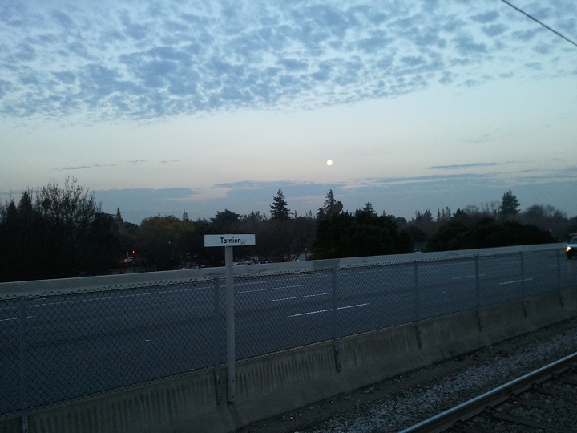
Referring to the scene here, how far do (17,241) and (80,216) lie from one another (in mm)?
8181

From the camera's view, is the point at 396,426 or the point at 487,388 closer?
the point at 396,426

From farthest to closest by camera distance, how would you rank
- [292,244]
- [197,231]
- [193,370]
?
[292,244], [197,231], [193,370]

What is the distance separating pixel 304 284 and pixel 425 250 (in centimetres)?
5194

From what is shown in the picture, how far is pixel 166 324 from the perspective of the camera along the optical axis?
8914 mm

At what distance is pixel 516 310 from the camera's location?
1440 centimetres

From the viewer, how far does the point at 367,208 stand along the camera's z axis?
54.3m

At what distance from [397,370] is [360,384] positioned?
116 cm

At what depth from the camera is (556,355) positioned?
1172 cm

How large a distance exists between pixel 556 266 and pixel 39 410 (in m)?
16.4

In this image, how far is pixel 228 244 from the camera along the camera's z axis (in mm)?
7211

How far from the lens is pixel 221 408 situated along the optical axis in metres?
7.04

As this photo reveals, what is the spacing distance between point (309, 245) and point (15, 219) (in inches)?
1053

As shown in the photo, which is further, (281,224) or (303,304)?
(281,224)

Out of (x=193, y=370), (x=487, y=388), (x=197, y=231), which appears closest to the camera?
(x=193, y=370)

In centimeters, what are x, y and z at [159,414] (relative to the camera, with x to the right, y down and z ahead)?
(-149, 229, 643)

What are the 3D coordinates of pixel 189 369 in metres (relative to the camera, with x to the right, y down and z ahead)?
(-1.30, 2.00, 7.28)

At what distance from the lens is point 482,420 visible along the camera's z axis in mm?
7469

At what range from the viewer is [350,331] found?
10.0 m

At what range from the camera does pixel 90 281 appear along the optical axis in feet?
61.3

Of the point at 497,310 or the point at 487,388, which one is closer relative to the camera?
the point at 487,388

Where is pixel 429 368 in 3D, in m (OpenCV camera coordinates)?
(2.68, 2.90, 10.60)

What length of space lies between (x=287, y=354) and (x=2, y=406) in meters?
3.75
